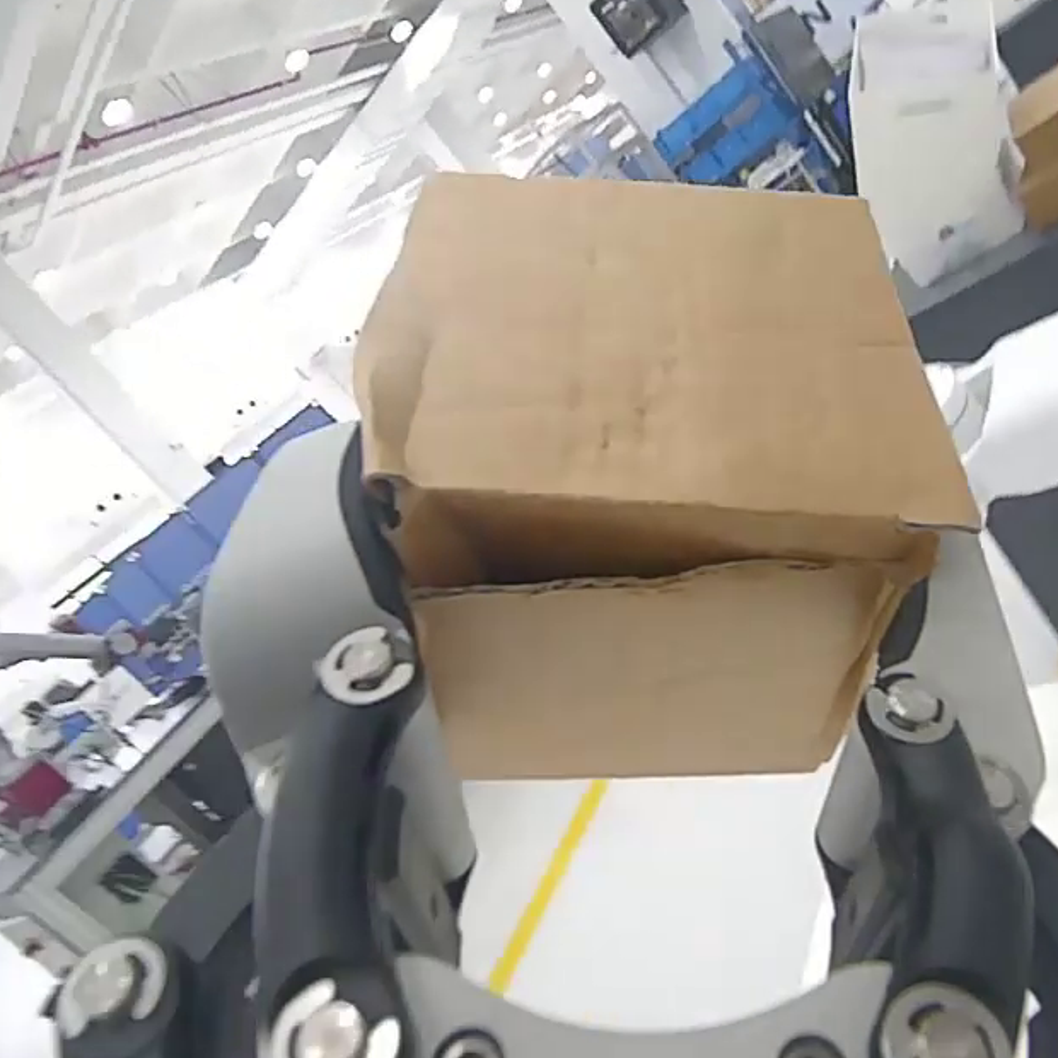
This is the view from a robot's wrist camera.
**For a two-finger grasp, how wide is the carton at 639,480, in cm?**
Approximately 7.4 centimeters

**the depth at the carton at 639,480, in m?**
Approximately 0.099 meters

